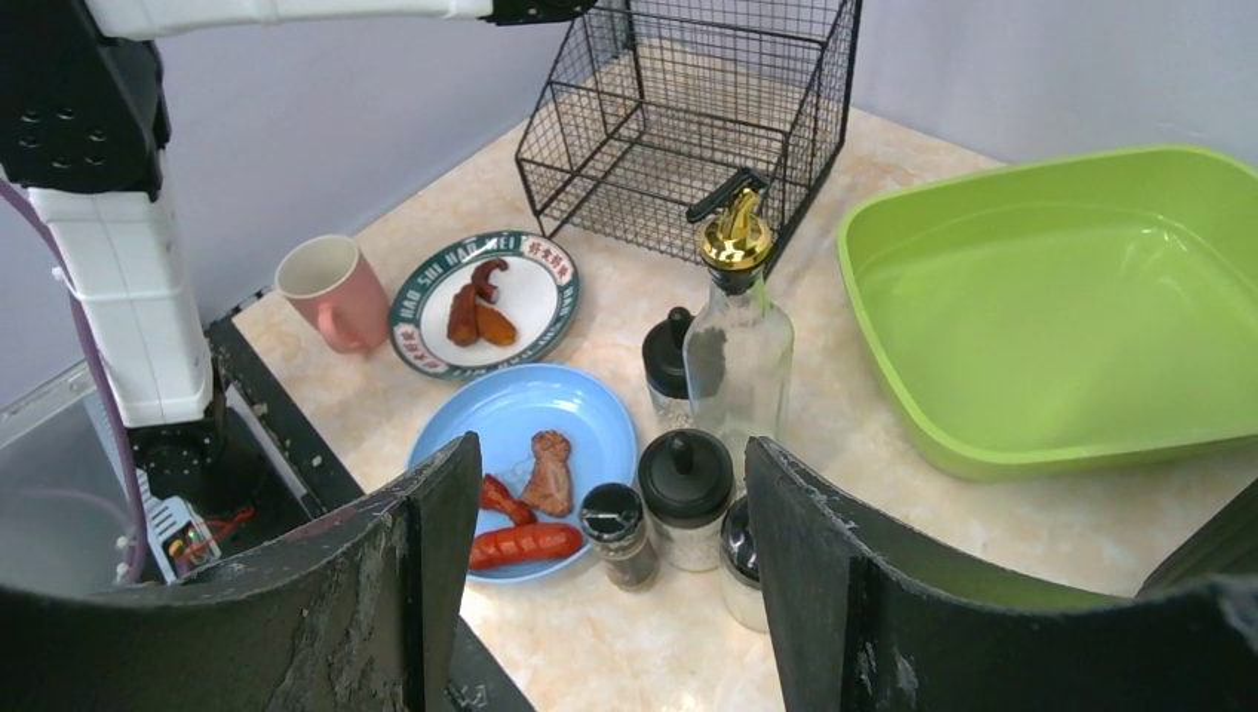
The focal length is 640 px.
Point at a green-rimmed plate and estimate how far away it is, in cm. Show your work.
Pixel: (539, 281)
Edge pixels: (390, 331), (578, 276)
Size in the image = sqrt((578 - 390)**2 + (331 - 276)**2) = 196 px
True size ~ 19.8 cm
Distance from the camera = focal length * true size / size in the image = 640 * 19.8 / 196 = 64.7 cm
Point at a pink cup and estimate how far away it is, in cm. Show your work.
Pixel: (330, 285)
Edge pixels: (298, 246), (385, 340)
Size in the image = sqrt((385 - 298)**2 + (340 - 246)**2) = 128 px
True size ~ 12.0 cm
Distance from the camera = focal length * true size / size in the image = 640 * 12.0 / 128 = 60.0 cm
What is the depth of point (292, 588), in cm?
6.6
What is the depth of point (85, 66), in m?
0.282
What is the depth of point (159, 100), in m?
0.358
